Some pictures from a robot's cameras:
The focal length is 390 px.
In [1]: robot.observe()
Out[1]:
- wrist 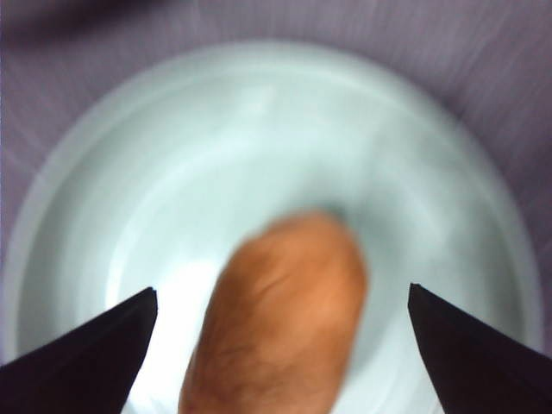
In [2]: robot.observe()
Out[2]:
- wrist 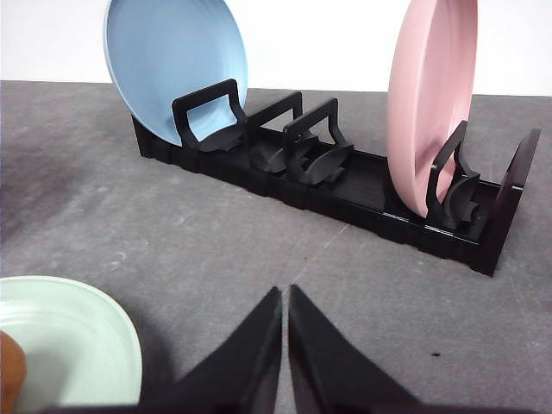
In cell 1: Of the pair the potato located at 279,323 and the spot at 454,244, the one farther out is the spot at 454,244.
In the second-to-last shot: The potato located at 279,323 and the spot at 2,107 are 168mm apart.
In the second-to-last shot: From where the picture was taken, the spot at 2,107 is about 179mm away.
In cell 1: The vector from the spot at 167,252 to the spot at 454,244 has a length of 117mm.
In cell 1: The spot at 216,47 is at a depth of 170mm.
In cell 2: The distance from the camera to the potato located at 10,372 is 199mm.
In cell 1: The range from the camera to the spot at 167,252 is 166mm.
